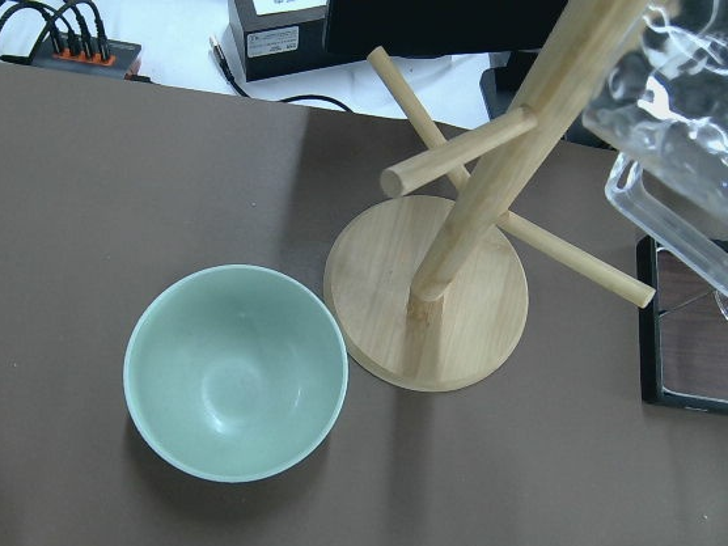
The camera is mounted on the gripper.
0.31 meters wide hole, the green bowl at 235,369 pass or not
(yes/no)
yes
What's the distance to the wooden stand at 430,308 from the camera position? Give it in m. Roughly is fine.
0.43
